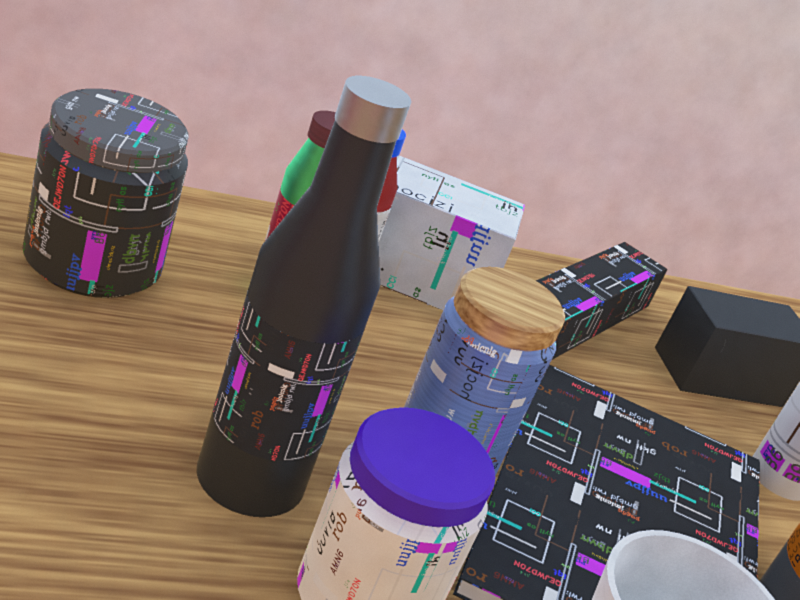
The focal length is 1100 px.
Operator: The jar at (489, 355) or point (97, 253): which one is nearer the camera?
Robot: the jar at (489, 355)
Operator: Checking: how far is the jar at (489, 355) from the box at (732, 347)? Round it.
Robot: around 32 cm
Operator: Checking: how far is the box at (732, 347) from my camera right now? Round it.
Robot: around 80 cm
Operator: the depth at point (341, 476)? Round it.
Robot: around 50 cm
Operator: Say the depth of point (122, 260). Round it.
Robot: around 67 cm
Operator: Looking at this photo, what's the depth of point (708, 487)? Round it.
Robot: around 70 cm
Operator: Is it more than 100 cm from the camera to point (150, 247)? Write 1 for yes and 0 for no.
Robot: 0
